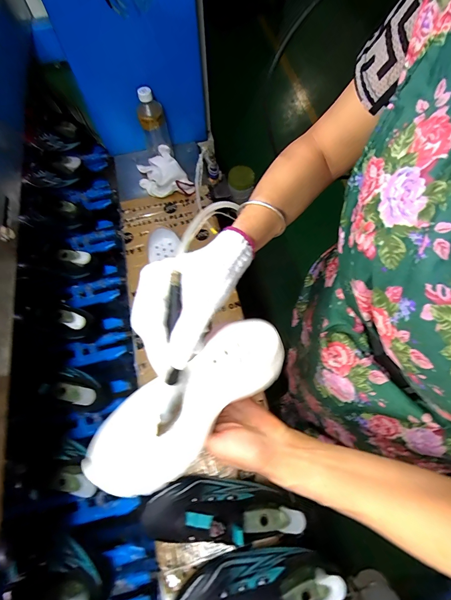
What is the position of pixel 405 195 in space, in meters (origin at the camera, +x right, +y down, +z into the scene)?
(0.120, -0.070, 0.202)

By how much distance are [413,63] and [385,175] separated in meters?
0.072

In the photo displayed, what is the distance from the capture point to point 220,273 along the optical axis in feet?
0.950

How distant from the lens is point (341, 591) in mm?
402

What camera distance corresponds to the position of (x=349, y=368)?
1.154 feet

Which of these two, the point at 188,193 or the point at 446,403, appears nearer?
the point at 446,403

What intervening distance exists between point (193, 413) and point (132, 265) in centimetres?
46.2

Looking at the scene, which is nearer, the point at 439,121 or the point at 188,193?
the point at 439,121

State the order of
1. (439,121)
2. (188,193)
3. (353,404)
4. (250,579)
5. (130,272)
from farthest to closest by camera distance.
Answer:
(188,193)
(130,272)
(250,579)
(353,404)
(439,121)

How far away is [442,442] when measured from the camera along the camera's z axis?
1.090 ft

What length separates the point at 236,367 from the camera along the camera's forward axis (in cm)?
35.3

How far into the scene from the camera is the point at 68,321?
57.9 centimetres

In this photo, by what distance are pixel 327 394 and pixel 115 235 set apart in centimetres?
63.8

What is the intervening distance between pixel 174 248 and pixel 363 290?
0.505 m

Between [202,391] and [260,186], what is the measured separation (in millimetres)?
247

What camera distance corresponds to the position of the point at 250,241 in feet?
1.038

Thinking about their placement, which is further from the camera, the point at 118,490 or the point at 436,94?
the point at 118,490

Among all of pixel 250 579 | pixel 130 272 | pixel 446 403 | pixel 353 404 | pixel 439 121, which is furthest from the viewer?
pixel 130 272

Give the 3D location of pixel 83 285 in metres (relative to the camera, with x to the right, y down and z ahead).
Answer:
(-0.332, -0.036, 0.711)

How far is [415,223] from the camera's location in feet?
0.656

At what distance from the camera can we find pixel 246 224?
326 mm

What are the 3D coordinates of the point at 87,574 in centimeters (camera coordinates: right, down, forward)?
(-20.2, 40.0, 45.8)

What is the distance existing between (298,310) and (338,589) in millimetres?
386
